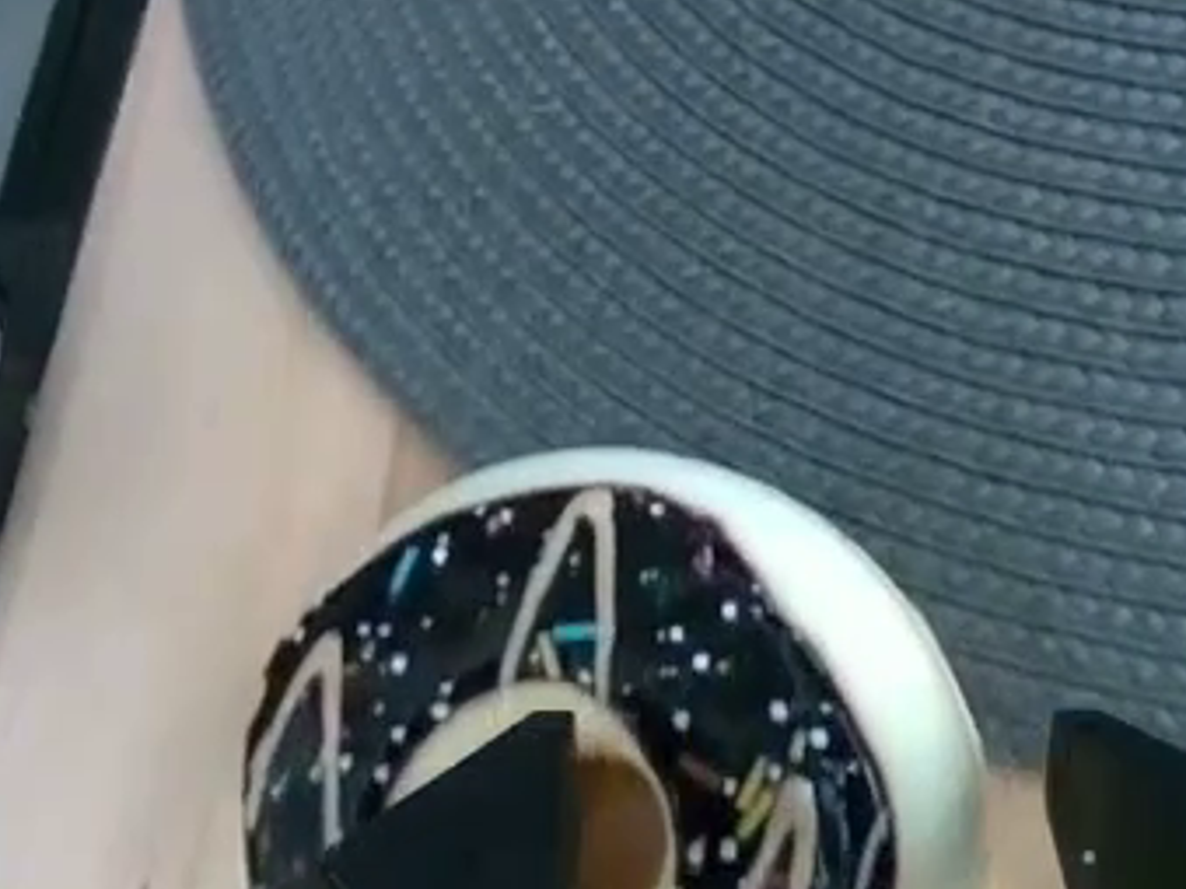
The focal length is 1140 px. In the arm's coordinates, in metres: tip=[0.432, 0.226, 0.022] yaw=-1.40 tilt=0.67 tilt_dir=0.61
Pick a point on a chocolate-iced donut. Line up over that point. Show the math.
Chocolate-iced donut: pixel (701, 796)
Spot straight below the gripper: (841, 777)
Offset right in the picture ≈ -0.012 m
Offset up in the picture ≈ -0.002 m
Picture right, in the arm's axes = (cos(yaw), sin(yaw)) = (cos(-1.40), sin(-1.40)) = (0.170, -0.985)
Picture up, in the arm's axes = (-sin(yaw), cos(yaw)) = (0.985, 0.170)
Move = offset right * picture right + offset up * picture up = -0.012 * (0.170, -0.985) + (-0.002) * (0.985, 0.170) = (-0.004, 0.011) m
Target = tip + move = (0.432, 0.226) + (-0.004, 0.011) = (0.428, 0.237) m
Distance to move = sqrt((-0.004)^2 + 0.011^2) = 0.012 m
Lined up already (within 0.02 m)? 0.012 < 0.02, so yes
